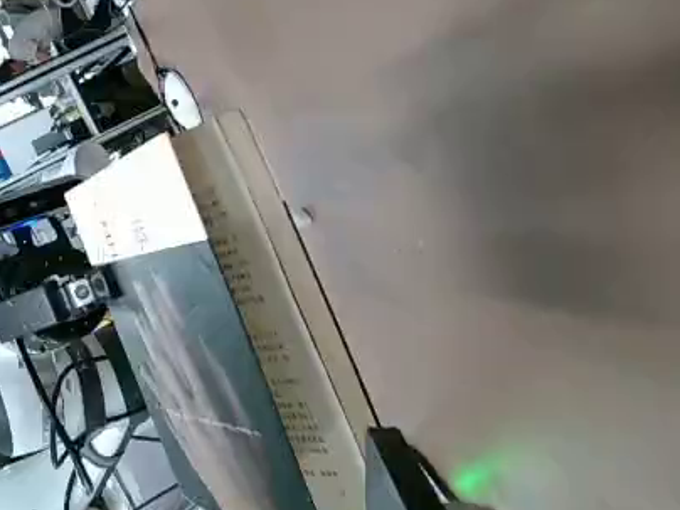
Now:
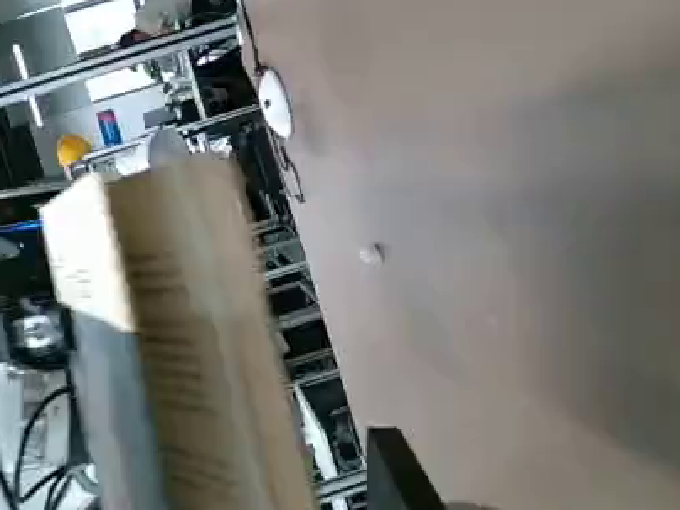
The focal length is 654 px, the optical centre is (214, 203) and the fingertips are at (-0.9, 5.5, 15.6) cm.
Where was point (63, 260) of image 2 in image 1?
[108, 221]
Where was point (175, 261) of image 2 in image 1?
[216, 194]
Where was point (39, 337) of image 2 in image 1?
[82, 297]
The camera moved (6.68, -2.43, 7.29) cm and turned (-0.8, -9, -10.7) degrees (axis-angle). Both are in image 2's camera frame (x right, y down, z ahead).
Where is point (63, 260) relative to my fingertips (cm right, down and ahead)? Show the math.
Match in image 1: (108, 221)
Lens distortion: small
With the camera's turn undone = (108, 221) rotated by (0.8, 9, 10.7) degrees = (210, 201)
Parallax in x = 210 - 63 = 147 px
Pixels from centre = 210 - 214 = -4 px
Depth = (focal length × move right - pixels from centre × move ahead) / parallax = (654 × 6.68 - (-4) × 7.29) / 147 = (4368.72 - (-29.16)) / 147 = 4397.88 / 147 = 29.9 cm
Right of the camera = (x - centre x) × depth / focal length = (63 - 214) × 29.9 / 654 = -6.9 cm
Down from the camera = (y - centre y) × depth / focal length = (260 - 203) × 29.9 / 654 = 2.6 cm
From the fingertips = (right, down, depth) - fingertips = (-6.9, 2.6, 29.9) - (-0.9, 5.5, 15.6) = (-6.0, -2.9, 14.3) cm
If I closed now, would that point be between the fingertips? no
